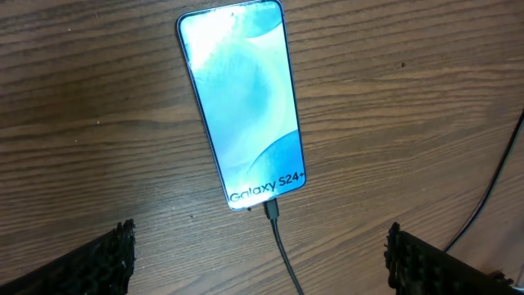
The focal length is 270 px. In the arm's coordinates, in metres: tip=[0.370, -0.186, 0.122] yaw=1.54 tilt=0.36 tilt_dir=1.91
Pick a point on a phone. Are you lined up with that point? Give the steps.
Phone: at (233, 38)
Where the gripper would land: (208, 142)
Offset right in the picture ~ 0.021 m
Offset up in the picture ~ 0.075 m
Picture right, in the arm's axes = (cos(yaw), sin(yaw)) = (cos(1.54), sin(1.54)) = (0.031, 1.000)
Picture up, in the arm's axes = (-sin(yaw), cos(yaw)) = (-1.000, 0.031)
Move = offset right * picture right + offset up * picture up = 0.021 * (0.031, 1.000) + 0.075 * (-1.000, 0.031) = (-0.074, 0.023) m
Target = tip + move = (0.370, -0.186) + (-0.074, 0.023) = (0.296, -0.163) m
Length of the move = sqrt((-0.074)**2 + 0.023**2) = 0.077 m
Lined up (within 0.02 m)? 0.077 >= 0.02, so no
